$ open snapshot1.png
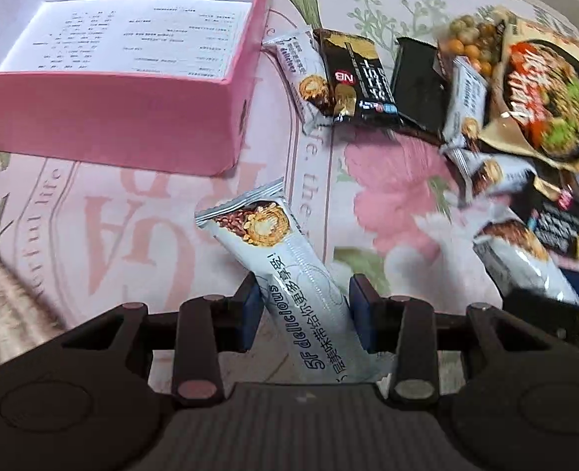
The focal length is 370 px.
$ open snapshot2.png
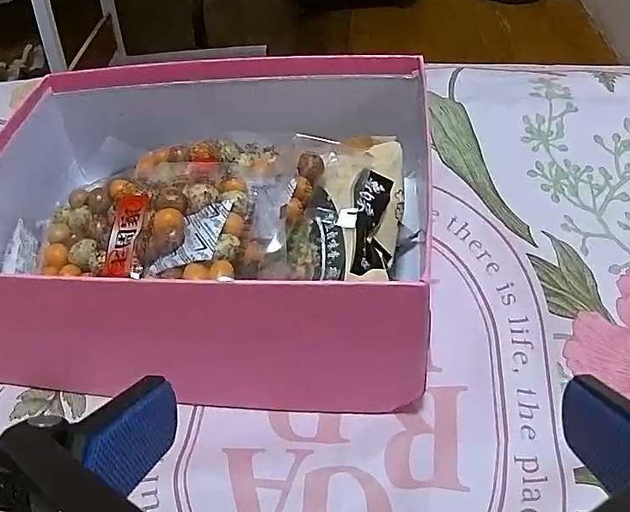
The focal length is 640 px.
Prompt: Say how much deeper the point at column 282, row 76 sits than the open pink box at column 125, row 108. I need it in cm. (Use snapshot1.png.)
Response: 11.7

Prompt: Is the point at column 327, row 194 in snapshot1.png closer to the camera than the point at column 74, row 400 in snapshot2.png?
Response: Yes

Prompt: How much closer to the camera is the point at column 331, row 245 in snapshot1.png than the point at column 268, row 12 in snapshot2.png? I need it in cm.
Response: 144.6

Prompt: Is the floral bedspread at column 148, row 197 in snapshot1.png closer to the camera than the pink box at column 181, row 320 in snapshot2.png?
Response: Yes

